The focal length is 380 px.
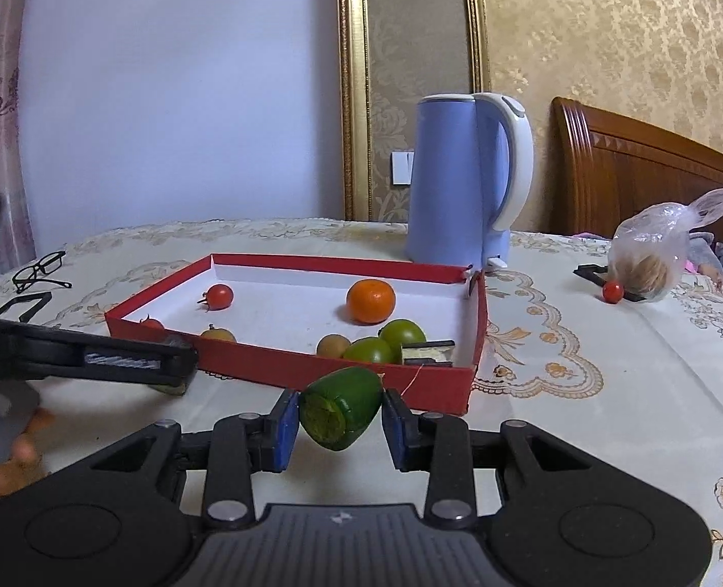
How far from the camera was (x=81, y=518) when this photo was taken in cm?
4.2

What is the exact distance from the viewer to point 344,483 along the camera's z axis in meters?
0.175

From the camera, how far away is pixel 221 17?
2.837 ft

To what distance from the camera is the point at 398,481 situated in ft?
0.576

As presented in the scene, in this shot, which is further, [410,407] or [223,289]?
[223,289]

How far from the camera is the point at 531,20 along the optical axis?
2.820 feet

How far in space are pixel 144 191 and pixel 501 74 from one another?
1.141 metres

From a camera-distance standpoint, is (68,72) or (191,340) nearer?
(191,340)

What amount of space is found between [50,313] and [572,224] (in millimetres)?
1179

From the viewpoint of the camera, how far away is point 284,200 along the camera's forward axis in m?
1.077

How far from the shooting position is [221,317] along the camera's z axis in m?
0.353

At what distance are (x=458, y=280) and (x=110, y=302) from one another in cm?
40.5

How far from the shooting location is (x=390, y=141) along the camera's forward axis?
3.120ft

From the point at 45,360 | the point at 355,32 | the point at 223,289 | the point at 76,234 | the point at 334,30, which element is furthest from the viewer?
the point at 76,234

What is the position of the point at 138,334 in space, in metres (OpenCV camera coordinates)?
(-0.183, 0.032, 0.275)

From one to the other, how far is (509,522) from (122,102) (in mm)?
1345

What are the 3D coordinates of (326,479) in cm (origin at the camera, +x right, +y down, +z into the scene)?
(-1.7, 9.5, 17.8)

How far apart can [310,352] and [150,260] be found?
0.408 metres

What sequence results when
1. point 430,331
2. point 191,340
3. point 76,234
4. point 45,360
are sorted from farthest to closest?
point 76,234 > point 430,331 > point 191,340 > point 45,360

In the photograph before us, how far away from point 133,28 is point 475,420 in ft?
4.512

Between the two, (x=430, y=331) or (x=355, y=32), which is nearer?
(x=430, y=331)

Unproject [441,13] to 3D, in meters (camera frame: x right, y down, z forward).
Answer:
(0.231, -0.769, 0.825)

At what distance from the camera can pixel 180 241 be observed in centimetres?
64.9
